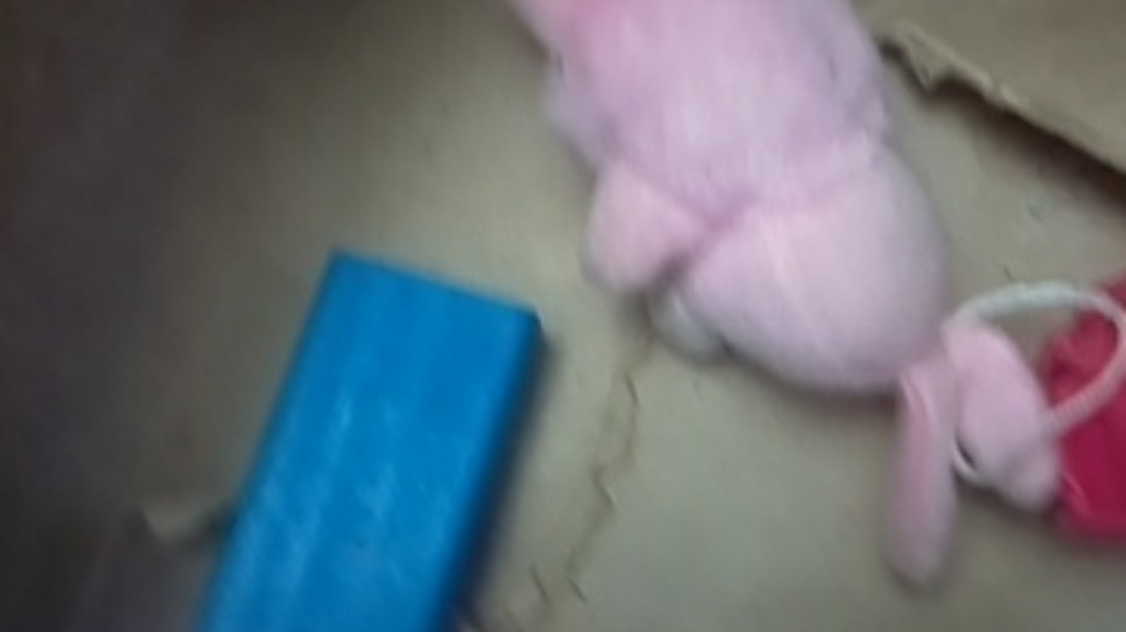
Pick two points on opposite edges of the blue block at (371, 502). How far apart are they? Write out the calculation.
Physical span ≈ 3.3 cm
Edge pixels: (258, 461), (484, 543)
Span in pixels = √((484 − 258)² + (543 − 461)²) = 240 px
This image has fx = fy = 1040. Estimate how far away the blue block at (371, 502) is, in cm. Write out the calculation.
Depth = focal length × physical span ÷ span in pixels = 1040 × 3.3 ÷ 240 = 14.3 cm
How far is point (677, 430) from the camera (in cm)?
16.2
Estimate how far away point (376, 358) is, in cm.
14.4
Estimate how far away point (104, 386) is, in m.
0.155
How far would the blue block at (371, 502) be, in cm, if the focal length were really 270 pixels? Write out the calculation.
Depth = focal length × physical span ÷ span in pixels = 270 × 3.3 ÷ 240 = 3.7 cm
